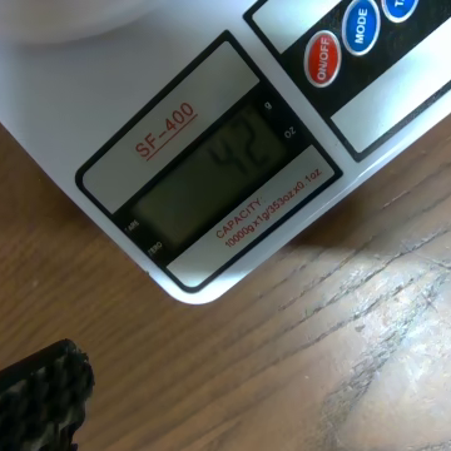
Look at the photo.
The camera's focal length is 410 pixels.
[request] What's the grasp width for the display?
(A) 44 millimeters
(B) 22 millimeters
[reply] (B) 22 millimeters
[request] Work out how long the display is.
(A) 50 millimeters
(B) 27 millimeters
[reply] (A) 50 millimeters
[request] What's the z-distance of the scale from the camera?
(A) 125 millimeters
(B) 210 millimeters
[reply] (A) 125 millimeters
